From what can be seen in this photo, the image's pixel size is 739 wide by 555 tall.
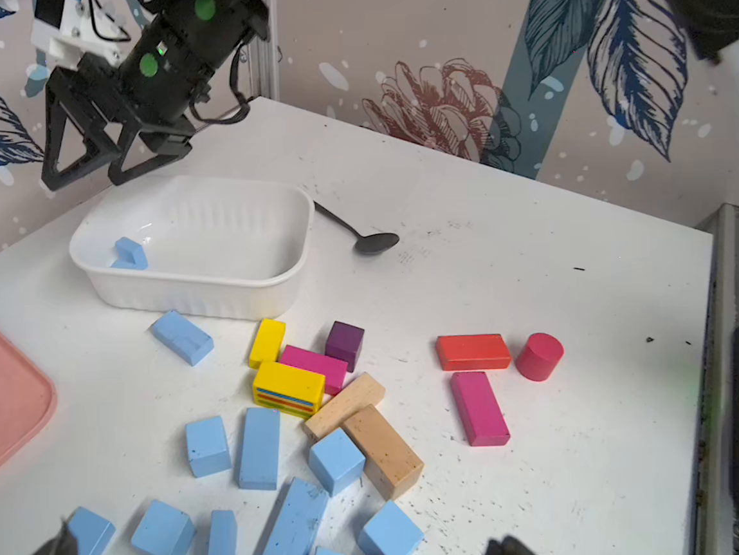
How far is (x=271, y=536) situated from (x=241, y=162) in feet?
1.684

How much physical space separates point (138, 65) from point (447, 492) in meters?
0.389

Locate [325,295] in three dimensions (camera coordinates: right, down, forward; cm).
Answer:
(-5.0, 1.9, 47.4)

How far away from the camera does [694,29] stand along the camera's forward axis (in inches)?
9.80

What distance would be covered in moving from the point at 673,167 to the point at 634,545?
50.2 cm

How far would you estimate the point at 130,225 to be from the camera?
18.23 inches

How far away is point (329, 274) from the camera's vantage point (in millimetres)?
499

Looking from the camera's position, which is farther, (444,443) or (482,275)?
(482,275)

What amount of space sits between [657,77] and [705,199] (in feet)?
0.554

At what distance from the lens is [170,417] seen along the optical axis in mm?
347

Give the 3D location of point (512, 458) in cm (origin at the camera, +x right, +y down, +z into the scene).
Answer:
(11.1, 13.8, 37.3)

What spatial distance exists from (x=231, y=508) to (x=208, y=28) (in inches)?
13.17

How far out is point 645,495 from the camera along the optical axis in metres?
0.369

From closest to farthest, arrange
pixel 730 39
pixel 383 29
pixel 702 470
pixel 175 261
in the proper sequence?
1. pixel 730 39
2. pixel 702 470
3. pixel 175 261
4. pixel 383 29

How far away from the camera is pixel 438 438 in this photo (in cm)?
37.4

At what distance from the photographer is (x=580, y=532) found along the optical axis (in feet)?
1.115

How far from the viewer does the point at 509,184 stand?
669mm

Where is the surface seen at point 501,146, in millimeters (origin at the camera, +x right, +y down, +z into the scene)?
(195, -188, 751)

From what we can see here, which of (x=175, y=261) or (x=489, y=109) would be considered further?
(x=489, y=109)

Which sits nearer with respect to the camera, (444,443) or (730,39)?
(730,39)

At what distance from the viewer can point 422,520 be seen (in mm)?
324

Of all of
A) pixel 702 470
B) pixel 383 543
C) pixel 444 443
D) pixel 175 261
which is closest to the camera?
pixel 383 543

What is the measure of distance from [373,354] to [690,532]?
25.7cm
